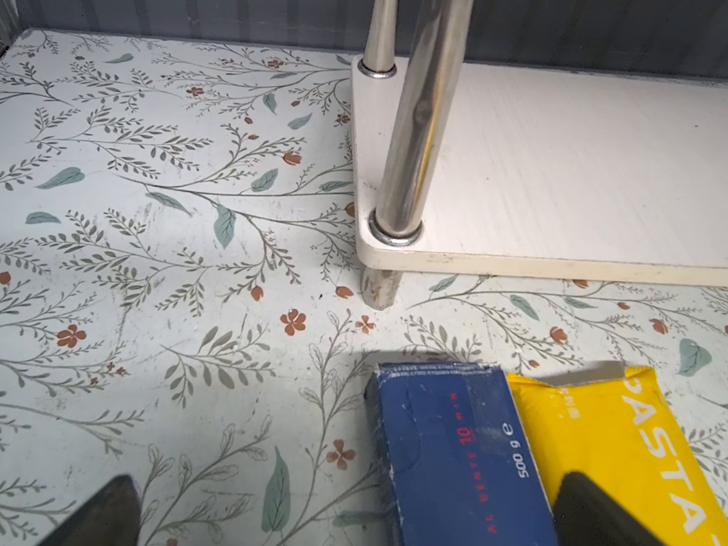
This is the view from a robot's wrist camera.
1. Given 20 inches, is the spot at (437,391) nearer the camera than that? (yes/no)
yes
2. Checking: how far is the blue box at pixel (455,466) from my camera right now?
7.6 inches
3. Need the farther of the spot at (264,61) and the spot at (559,271) from the camera.
the spot at (264,61)
4. Report the depth value at the spot at (560,405).
9.3 inches
